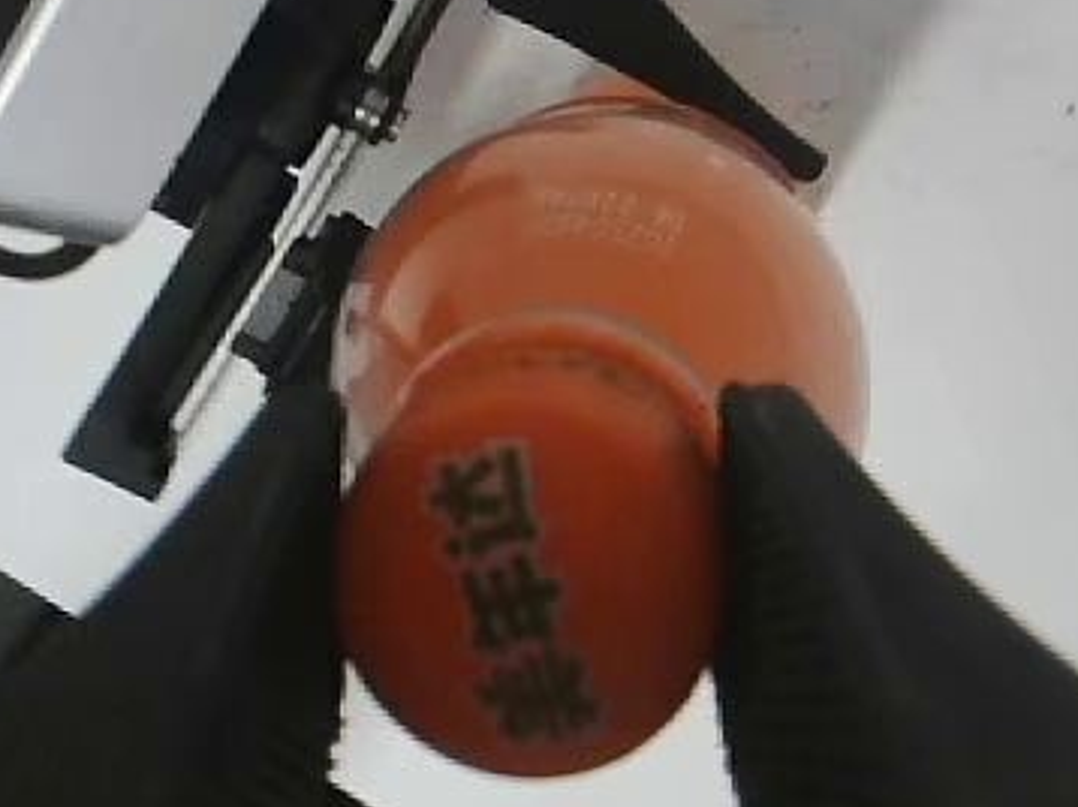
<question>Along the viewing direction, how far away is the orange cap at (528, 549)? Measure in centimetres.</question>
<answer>Depth: 10.2 cm.</answer>
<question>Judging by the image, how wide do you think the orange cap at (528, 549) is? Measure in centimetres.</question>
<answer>Probably around 2.7 cm.</answer>
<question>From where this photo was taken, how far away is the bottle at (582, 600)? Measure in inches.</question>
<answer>The bottle at (582, 600) sits about 4.0 in away.</answer>
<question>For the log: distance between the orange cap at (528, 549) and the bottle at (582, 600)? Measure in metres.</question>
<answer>Around 0.005 m.</answer>
